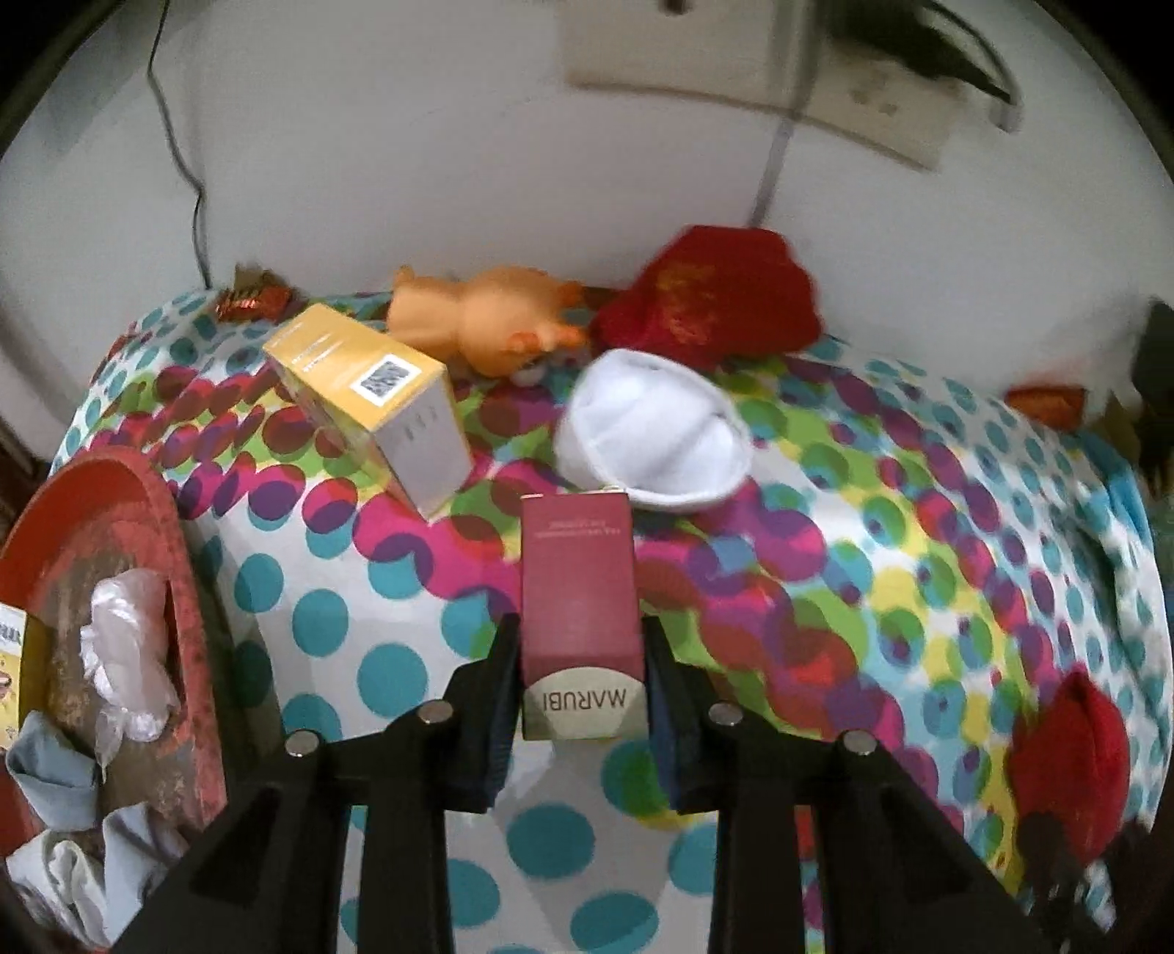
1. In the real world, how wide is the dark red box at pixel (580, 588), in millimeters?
About 27 mm.
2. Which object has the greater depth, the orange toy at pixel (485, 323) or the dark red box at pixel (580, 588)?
The orange toy.
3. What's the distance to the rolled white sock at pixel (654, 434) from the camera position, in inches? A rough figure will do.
About 5 in.
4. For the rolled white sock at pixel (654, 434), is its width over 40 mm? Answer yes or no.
Yes.
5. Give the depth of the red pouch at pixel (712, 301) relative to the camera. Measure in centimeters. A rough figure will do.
About 15 cm.
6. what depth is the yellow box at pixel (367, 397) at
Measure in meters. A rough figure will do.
About 0.12 m.
